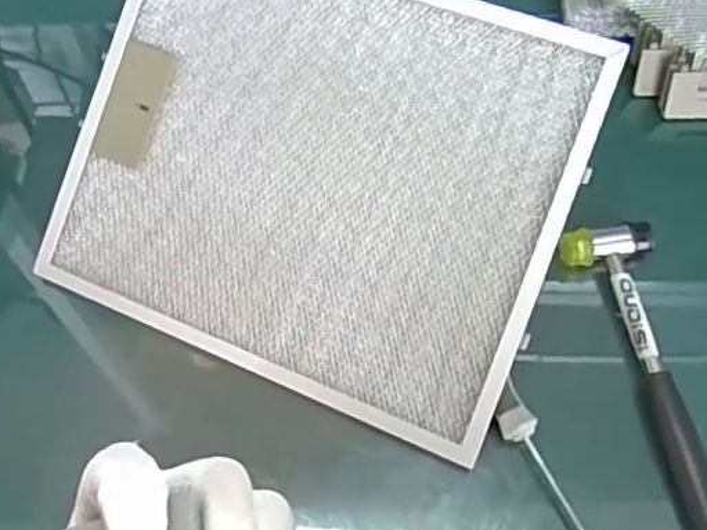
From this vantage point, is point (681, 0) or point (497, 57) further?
point (681, 0)

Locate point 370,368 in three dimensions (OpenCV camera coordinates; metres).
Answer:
(0.010, 0.067, 0.506)

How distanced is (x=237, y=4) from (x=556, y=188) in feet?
0.825

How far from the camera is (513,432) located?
1.591ft

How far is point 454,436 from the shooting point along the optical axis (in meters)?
0.488

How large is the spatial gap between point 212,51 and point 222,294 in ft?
0.560

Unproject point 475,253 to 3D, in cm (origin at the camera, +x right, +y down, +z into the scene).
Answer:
(7.7, -0.7, 49.6)

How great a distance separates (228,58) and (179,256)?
0.471 ft

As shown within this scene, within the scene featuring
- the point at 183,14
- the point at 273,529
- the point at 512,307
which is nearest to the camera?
the point at 273,529

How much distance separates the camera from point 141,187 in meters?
0.549

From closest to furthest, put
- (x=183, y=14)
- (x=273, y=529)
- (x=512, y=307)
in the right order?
1. (x=273, y=529)
2. (x=512, y=307)
3. (x=183, y=14)

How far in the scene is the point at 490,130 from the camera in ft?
1.640

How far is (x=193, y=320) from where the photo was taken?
1.769 feet

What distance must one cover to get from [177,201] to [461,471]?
0.264 meters

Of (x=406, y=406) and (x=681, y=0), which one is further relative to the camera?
(x=681, y=0)

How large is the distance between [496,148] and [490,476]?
206 mm

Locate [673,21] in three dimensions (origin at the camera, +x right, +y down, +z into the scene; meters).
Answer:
(0.242, -0.185, 0.588)

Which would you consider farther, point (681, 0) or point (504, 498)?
point (681, 0)

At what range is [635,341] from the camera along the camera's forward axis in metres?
0.513

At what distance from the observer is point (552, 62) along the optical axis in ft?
1.613

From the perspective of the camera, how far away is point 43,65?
43.06 inches

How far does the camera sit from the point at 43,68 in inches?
43.19
